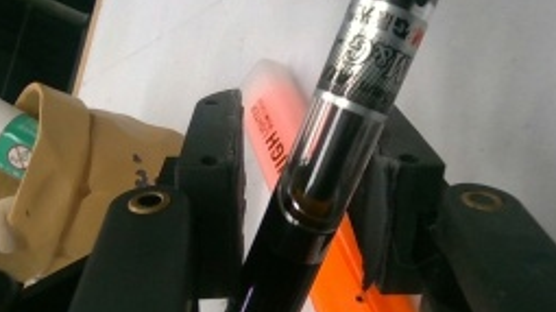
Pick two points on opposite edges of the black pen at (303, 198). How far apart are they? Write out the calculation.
Real size ≈ 1.1 cm
Endpoints: (275, 187), (343, 215)
Size in pixels = √((343 − 275)² + (215 − 187)²) = 74 px
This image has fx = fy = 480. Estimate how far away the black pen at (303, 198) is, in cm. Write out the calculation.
Depth = focal length × real size ÷ size in pixels = 480 × 1.1 ÷ 74 = 7.1 cm
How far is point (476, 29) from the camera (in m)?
0.130
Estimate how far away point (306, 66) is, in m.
0.184
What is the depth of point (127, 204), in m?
0.071
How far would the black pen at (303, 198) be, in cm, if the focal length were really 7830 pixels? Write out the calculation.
Depth = focal length × real size ÷ size in pixels = 7830 × 1.1 ÷ 74 = 116.4 cm
